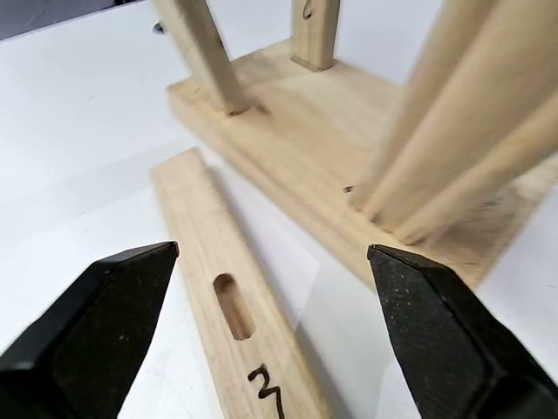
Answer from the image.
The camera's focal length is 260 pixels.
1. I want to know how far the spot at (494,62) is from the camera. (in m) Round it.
0.06 m.
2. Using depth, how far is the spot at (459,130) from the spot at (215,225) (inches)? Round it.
4 in.
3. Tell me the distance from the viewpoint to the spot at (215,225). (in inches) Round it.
6 in.
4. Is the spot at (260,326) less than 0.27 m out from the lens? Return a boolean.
True
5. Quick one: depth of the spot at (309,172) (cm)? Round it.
16 cm.
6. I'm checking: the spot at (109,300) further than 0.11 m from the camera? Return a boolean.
False
